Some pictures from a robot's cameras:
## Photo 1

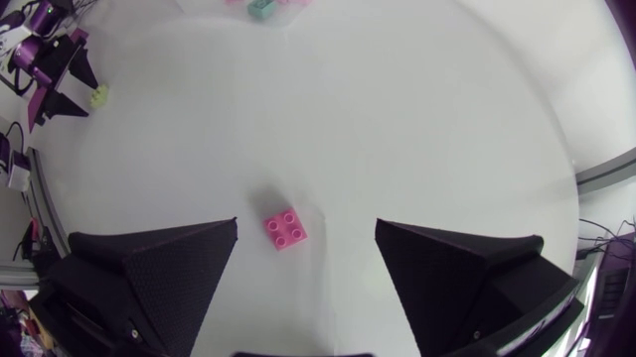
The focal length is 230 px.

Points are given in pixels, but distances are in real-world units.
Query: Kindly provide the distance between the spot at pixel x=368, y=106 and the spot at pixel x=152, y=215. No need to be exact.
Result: Around 11 inches
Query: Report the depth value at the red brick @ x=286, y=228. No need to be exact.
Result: Around 8 inches
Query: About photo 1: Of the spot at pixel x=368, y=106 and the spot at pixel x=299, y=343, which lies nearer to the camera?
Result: The spot at pixel x=299, y=343
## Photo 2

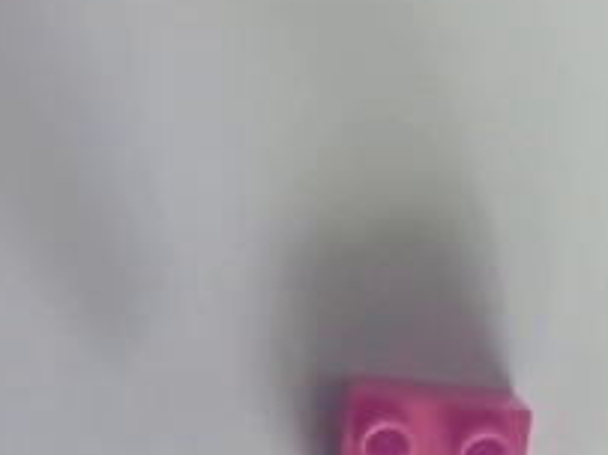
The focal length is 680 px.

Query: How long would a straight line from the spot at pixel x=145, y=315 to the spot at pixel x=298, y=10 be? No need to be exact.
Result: Around 3 inches
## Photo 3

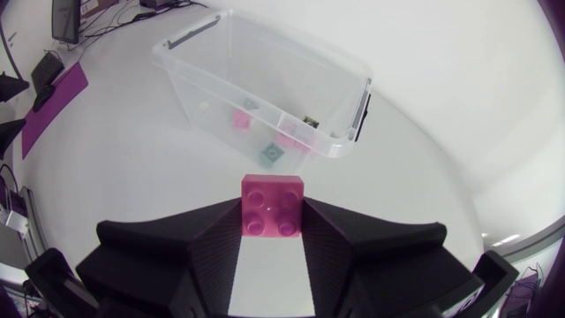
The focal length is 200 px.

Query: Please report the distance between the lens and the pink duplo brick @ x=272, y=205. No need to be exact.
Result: Around 4 inches
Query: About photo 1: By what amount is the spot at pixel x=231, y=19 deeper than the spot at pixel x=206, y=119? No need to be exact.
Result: Around 2 inches
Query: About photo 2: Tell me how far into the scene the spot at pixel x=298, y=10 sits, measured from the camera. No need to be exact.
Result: Around 5 inches
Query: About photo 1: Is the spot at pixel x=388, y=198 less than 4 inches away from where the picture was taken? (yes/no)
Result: No
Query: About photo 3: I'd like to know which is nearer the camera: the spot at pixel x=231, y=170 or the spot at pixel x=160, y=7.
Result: The spot at pixel x=231, y=170
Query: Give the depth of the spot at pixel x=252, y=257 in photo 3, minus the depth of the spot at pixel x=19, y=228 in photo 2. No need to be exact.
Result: 5 inches
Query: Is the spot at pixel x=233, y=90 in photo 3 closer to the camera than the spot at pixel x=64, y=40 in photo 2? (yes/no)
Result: No
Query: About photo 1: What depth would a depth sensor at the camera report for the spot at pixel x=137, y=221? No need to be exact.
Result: Around 8 inches
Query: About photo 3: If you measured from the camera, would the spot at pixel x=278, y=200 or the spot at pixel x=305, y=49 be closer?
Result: The spot at pixel x=278, y=200
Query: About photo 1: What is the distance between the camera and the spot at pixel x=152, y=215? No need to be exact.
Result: Around 8 inches
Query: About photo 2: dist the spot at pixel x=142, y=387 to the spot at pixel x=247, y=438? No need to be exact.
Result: Around 1 inch
